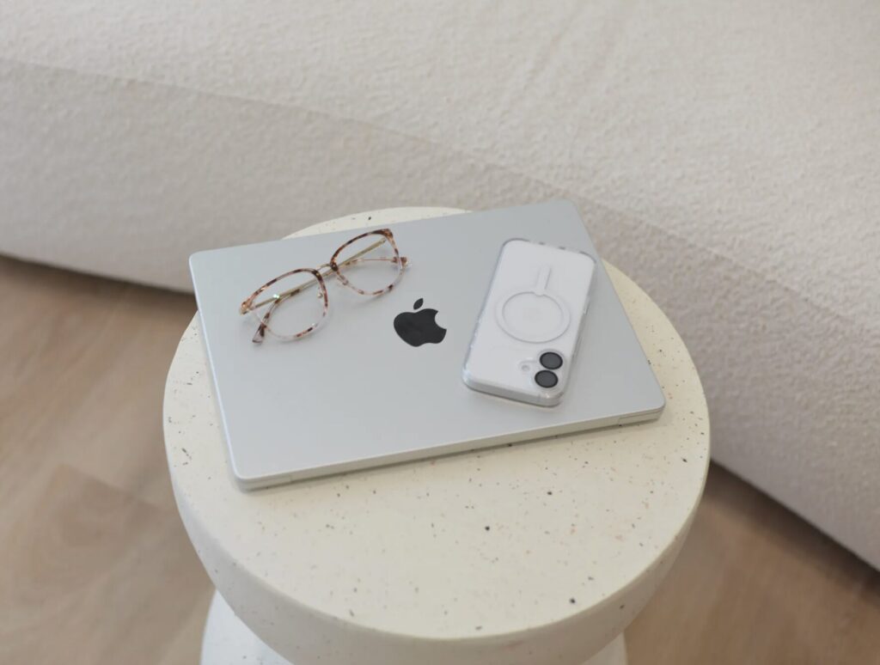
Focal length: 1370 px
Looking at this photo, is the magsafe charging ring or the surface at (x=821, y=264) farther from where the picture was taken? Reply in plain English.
Of the magsafe charging ring and the surface at (x=821, y=264), the camera is farther from the surface at (x=821, y=264).
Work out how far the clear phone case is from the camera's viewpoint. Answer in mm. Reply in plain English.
In this image, the depth of the clear phone case is roughly 1026 millimetres.
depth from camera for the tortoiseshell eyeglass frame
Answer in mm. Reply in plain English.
The tortoiseshell eyeglass frame sits 1045 millimetres from the camera.
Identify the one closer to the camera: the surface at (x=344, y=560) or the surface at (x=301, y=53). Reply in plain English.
Measured from the camera, the closer of the surface at (x=344, y=560) and the surface at (x=301, y=53) is the surface at (x=344, y=560).
